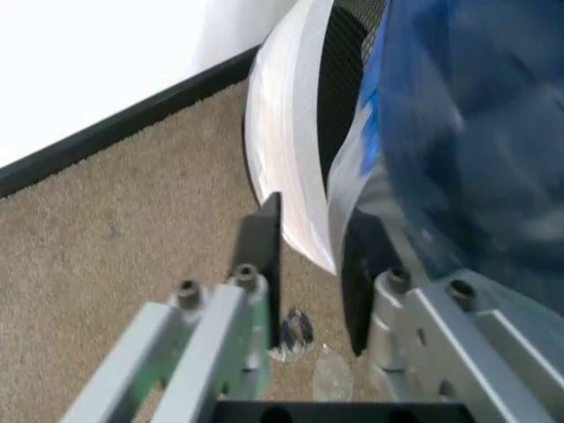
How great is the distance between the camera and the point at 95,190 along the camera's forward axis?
0.48 metres

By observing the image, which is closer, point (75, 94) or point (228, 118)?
point (75, 94)

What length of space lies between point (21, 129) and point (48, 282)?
179 mm

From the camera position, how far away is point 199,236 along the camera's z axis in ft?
1.60

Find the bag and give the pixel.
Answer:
[291,150]

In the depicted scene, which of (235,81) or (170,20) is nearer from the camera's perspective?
(170,20)

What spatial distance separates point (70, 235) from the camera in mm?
463

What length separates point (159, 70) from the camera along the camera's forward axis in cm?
43.5

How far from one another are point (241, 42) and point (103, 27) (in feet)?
0.69

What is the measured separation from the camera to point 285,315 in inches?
18.84

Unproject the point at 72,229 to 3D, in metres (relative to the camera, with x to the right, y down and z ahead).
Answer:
(-0.341, 0.022, 0.465)

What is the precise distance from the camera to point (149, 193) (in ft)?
1.60

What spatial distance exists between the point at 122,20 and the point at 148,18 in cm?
3.1

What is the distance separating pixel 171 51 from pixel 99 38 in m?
0.10

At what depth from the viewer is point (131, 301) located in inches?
17.97

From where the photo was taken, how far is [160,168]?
0.50 meters

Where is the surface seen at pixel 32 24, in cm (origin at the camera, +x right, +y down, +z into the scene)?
(-25.9, -14.6, 29.7)

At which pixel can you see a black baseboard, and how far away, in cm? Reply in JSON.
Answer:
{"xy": [115, 128], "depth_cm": 47.3}
